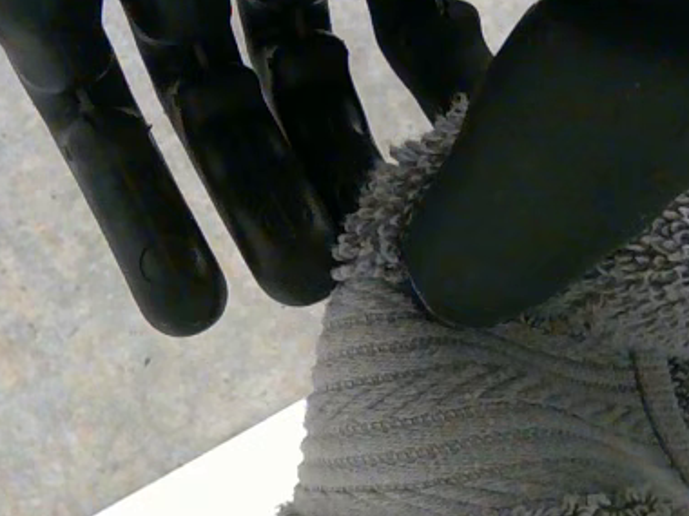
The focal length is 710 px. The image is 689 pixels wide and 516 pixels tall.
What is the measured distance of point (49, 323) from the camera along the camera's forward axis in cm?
61.4

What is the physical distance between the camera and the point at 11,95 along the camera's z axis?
0.604m

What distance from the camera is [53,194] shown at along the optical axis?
614 millimetres

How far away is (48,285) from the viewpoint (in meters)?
0.613

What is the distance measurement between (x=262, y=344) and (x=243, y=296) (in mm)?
49

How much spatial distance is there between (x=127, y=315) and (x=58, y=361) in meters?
0.068

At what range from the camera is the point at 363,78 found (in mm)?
692

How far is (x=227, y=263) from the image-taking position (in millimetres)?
656

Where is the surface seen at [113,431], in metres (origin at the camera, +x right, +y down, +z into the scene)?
(-0.204, 0.154, 0.630)

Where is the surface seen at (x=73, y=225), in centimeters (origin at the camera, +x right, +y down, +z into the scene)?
(-22.9, -2.7, 61.9)

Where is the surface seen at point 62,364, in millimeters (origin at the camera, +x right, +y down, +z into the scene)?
(-241, 92, 617)

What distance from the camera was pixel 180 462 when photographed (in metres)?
0.646

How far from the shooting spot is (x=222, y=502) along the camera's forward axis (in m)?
0.521

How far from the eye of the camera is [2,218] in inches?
23.74
